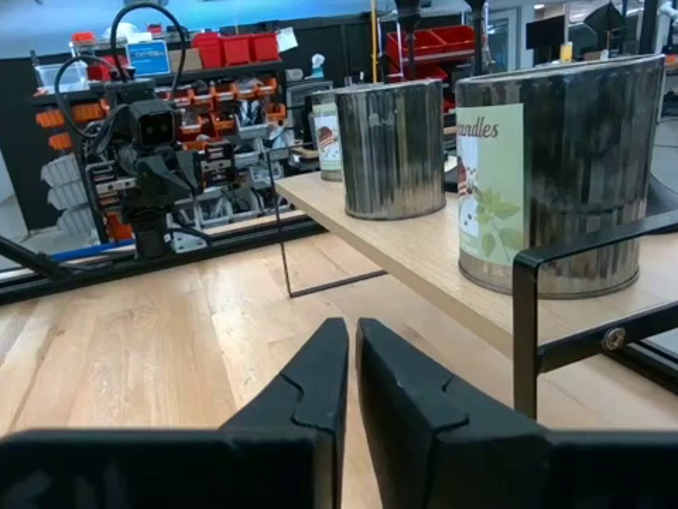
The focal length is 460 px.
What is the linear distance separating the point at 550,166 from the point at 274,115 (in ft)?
8.16

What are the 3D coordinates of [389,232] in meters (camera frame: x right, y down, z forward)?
(0.032, -0.014, 0.303)

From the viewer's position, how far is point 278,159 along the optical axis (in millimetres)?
2603

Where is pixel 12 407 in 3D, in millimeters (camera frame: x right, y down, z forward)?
(-315, 148, 411)

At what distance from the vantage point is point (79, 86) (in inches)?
105.00

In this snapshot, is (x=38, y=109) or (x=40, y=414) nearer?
(x=40, y=414)

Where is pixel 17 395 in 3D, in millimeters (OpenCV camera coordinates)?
(-323, 142, 431)

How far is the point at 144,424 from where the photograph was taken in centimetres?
37.4

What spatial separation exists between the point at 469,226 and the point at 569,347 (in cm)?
6.7

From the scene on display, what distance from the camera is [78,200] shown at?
2814 millimetres

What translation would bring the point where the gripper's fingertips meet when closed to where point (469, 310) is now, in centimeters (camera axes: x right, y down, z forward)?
(5.3, 0.5, 9.0)

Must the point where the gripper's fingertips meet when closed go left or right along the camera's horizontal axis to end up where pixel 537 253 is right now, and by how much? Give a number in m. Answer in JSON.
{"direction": "right", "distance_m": 0.066}

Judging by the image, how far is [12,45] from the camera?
3.50 meters

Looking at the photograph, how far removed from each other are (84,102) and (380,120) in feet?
9.32

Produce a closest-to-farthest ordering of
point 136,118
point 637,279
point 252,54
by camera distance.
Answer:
point 637,279, point 136,118, point 252,54

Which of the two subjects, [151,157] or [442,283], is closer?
[442,283]

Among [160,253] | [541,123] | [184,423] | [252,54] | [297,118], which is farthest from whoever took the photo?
[297,118]

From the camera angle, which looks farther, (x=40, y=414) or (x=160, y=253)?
(x=160, y=253)

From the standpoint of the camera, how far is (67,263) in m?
0.72

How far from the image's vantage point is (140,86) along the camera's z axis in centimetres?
58.4

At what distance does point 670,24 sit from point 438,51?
216.2 cm

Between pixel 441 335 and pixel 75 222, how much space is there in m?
3.06

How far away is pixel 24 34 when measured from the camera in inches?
138.56

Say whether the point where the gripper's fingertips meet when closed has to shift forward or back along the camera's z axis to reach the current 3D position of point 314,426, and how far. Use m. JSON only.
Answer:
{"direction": "back", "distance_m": 0.052}

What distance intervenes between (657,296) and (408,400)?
0.18m

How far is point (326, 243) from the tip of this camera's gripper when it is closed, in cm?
65.0

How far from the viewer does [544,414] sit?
1.147 feet
